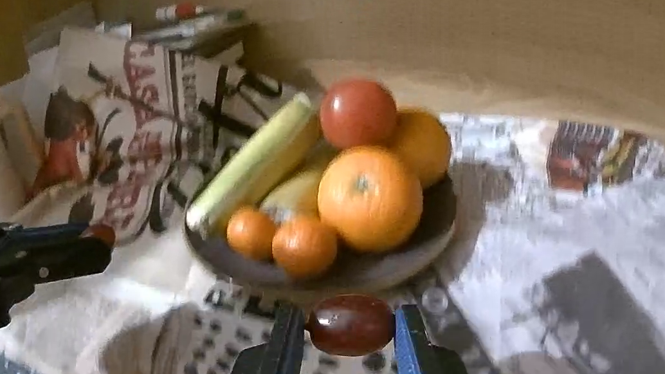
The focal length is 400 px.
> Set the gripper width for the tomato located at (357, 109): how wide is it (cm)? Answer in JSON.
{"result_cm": 4.8}
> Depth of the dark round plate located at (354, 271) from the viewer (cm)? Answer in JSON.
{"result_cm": 23.2}
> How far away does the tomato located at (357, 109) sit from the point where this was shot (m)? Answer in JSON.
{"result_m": 0.233}
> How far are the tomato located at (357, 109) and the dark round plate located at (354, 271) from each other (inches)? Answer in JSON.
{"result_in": 3.8}
